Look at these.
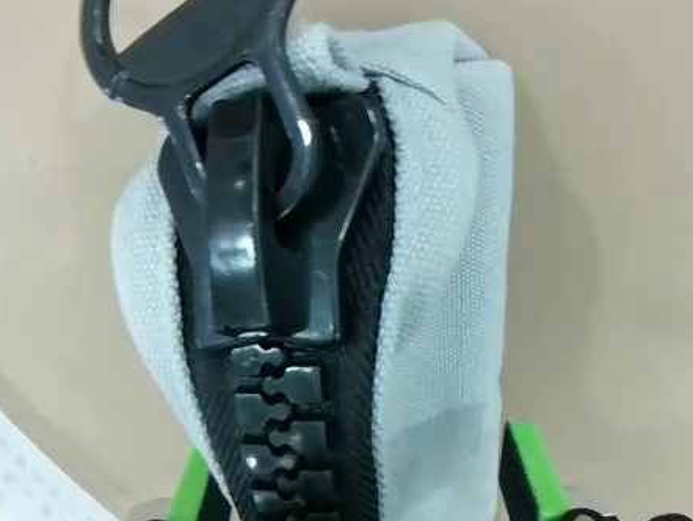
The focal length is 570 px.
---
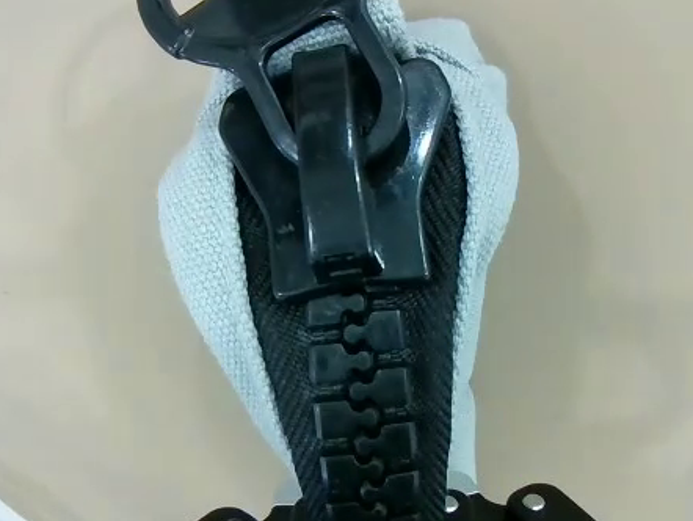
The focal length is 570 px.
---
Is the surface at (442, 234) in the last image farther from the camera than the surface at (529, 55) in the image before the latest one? No
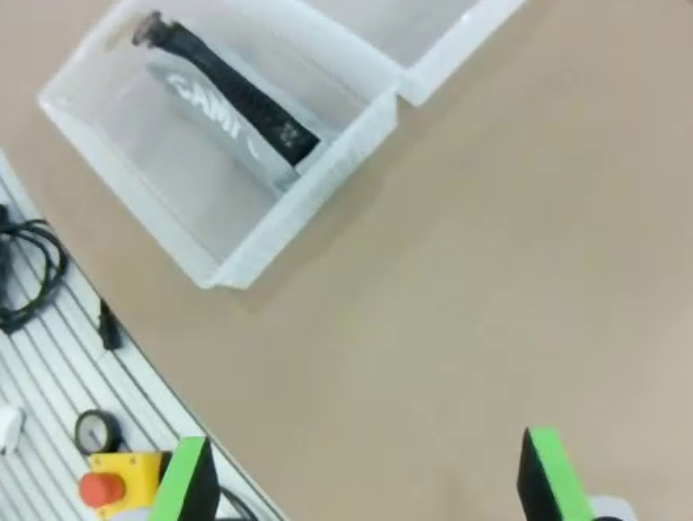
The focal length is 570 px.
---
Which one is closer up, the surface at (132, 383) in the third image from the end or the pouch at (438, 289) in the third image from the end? The pouch at (438, 289) in the third image from the end
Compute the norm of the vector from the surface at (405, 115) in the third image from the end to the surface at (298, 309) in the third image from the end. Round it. 3 cm
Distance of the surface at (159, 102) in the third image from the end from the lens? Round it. 8 cm
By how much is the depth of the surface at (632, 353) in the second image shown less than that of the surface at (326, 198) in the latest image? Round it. 29 cm
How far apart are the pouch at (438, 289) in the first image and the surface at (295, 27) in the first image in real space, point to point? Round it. 8 cm
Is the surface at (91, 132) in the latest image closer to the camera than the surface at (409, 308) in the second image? No
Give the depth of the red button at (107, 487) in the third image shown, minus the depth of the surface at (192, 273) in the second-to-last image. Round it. 42 cm
